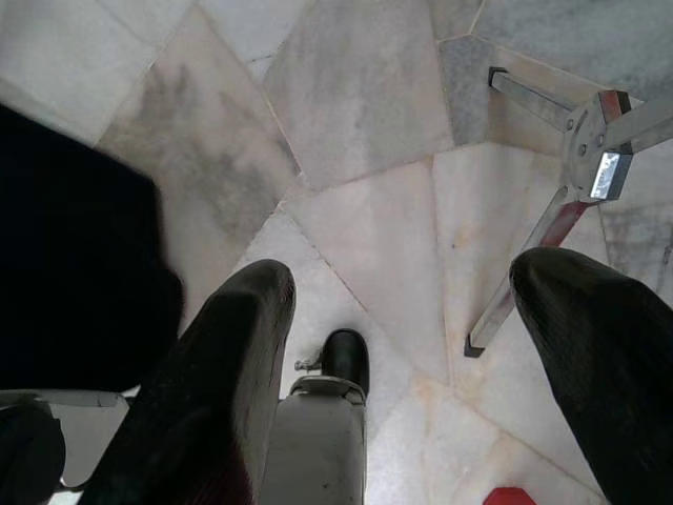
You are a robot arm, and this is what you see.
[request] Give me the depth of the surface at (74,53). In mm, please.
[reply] 706 mm
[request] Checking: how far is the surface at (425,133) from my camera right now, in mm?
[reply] 646 mm
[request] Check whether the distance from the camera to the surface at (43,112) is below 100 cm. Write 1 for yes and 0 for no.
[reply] 1
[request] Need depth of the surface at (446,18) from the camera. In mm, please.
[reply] 647 mm
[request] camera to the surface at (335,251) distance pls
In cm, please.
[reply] 65.1 cm
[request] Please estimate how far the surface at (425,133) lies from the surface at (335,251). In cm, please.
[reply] 22.6 cm
